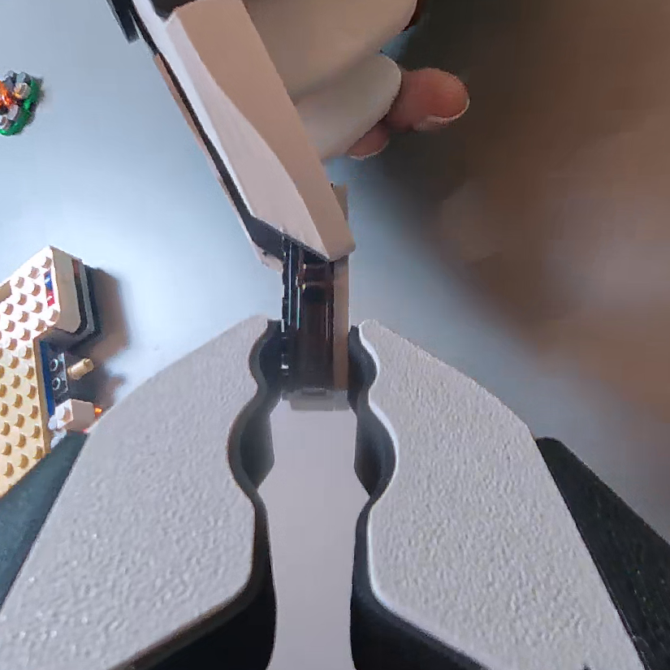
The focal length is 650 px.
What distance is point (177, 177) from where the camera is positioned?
0.255m

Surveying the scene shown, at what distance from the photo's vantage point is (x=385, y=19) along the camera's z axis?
14.1cm

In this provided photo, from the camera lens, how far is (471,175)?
192 mm

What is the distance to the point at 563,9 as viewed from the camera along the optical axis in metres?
0.193

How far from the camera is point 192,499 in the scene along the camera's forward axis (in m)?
0.082

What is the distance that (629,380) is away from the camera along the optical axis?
0.511 feet
